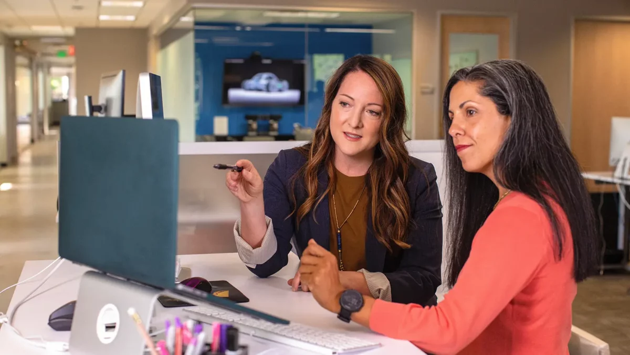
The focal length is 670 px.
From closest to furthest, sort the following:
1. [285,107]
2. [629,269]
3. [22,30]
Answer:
[629,269] → [285,107] → [22,30]

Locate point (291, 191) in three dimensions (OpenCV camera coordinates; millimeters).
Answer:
(-74, 45, 2107)

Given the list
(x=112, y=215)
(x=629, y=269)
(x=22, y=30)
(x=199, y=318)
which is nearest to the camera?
(x=112, y=215)

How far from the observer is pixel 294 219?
6.97 feet

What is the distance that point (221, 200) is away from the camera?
308 cm

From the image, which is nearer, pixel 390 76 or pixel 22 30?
pixel 390 76

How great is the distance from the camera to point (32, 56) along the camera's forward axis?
2273 centimetres

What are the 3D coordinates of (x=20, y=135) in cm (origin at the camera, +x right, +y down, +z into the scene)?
(-1017, -143, 2302)

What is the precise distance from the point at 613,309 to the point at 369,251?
334cm

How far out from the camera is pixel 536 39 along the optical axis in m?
8.20

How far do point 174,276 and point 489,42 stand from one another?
300 inches

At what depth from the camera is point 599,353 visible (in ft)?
4.48

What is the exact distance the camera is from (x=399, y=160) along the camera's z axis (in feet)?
6.77

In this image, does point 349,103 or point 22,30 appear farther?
point 22,30

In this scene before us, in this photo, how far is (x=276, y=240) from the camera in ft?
6.65

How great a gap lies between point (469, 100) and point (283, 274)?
862mm

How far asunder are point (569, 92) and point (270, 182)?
7.01 meters

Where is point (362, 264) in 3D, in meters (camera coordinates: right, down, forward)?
(0.15, 0.27, 2.07)

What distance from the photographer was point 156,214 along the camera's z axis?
1132mm

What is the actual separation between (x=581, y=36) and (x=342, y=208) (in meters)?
7.33

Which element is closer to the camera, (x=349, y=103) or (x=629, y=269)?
(x=349, y=103)

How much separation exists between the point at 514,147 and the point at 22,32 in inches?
663

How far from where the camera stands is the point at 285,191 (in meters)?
2.12
